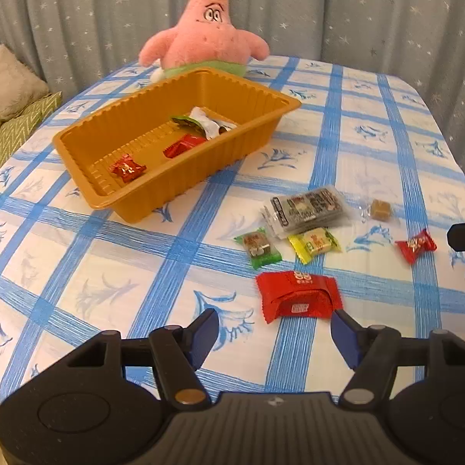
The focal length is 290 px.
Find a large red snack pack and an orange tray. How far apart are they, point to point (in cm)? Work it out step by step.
Large red snack pack: pixel (287, 293), depth ≈ 21.3 cm
Orange tray: pixel (135, 126), depth ≈ 36.5 cm
Offset in the image plane ≈ 30.2 cm
Depth offset = 36.5 - 21.3 = 15.2 cm
Straight-line distance = √(offset in the image plane² + depth offset²) = √(30.2² + 15.2²) = 33.8 cm
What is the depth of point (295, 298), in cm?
21.3
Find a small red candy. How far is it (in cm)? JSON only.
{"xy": [420, 244], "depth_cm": 25.7}
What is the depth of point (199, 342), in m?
0.102
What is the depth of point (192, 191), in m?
0.313
